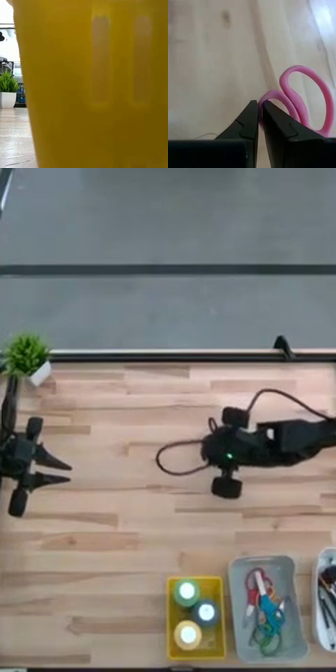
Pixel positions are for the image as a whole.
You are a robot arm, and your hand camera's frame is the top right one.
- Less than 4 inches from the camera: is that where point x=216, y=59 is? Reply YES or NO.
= NO
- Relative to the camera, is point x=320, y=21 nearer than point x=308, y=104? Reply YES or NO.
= NO
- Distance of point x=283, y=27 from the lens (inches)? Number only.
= 9.3
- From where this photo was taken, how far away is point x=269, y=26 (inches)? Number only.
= 8.9
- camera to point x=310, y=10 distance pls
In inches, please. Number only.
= 10.2
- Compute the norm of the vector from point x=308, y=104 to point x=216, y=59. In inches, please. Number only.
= 5.7
